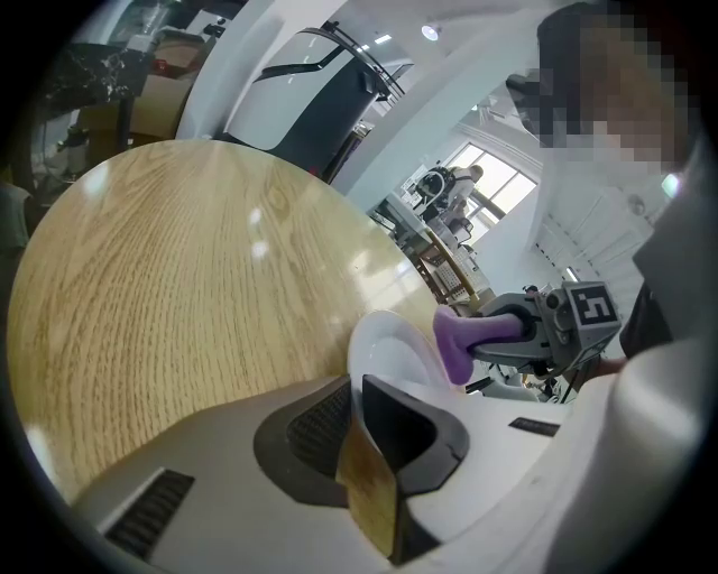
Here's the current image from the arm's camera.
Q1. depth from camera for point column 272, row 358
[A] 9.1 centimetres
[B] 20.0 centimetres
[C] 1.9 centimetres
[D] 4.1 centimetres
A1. [A] 9.1 centimetres

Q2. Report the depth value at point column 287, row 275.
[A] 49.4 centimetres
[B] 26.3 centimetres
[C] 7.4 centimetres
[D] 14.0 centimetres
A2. [D] 14.0 centimetres

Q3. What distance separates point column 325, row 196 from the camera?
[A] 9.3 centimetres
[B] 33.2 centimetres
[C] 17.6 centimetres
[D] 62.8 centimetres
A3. [B] 33.2 centimetres

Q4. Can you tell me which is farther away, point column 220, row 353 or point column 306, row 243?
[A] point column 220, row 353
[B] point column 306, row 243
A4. [B] point column 306, row 243

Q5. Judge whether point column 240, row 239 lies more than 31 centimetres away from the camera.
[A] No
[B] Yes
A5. [A] No

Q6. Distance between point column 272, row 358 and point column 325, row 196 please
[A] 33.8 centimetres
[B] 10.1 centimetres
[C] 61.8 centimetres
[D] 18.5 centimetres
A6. [A] 33.8 centimetres

